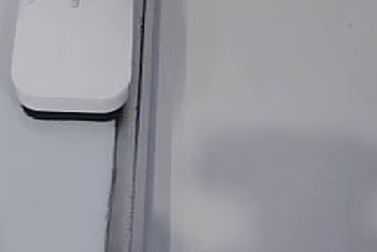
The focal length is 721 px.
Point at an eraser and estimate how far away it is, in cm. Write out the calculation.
Location: (74, 21)
Endpoints: (15, 21), (133, 26)
Apparent size = √((133 - 15)² + (26 - 21)²) = 118 px
Real size ≈ 6.2 cm
Distance = focal length · real size / apparent size = 721 · 6.2 / 118 = 37.9 cm
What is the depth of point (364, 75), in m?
0.413
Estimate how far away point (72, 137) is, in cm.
37.6
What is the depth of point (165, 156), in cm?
38.1
